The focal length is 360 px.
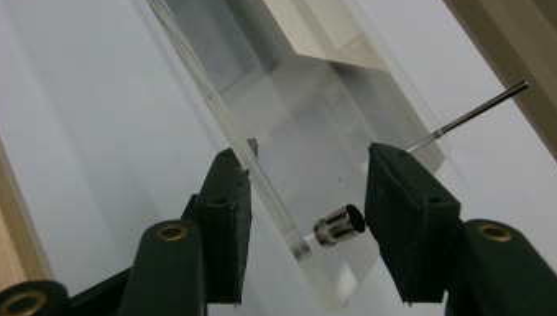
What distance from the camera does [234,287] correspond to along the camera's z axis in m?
0.077

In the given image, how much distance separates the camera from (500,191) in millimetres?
301

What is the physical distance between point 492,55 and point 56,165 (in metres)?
1.531

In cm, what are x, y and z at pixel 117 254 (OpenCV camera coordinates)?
(-6.1, 3.6, 13.6)

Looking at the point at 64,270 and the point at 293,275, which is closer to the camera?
the point at 64,270

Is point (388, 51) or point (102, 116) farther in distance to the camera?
point (388, 51)

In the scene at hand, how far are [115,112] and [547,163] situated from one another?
45.4cm

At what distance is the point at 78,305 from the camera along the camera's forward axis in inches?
2.32

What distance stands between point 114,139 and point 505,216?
0.956 ft

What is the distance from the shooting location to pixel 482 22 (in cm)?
130.9

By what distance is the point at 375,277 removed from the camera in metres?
0.191

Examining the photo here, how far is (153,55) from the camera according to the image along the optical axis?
176 millimetres

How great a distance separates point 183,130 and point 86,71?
48 millimetres

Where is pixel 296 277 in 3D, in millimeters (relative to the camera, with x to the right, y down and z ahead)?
(8, 54, 164)

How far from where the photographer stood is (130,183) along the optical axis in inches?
5.76

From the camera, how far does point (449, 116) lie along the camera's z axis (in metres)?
0.311

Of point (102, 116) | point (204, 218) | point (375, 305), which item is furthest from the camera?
point (375, 305)

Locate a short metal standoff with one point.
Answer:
(340, 224)
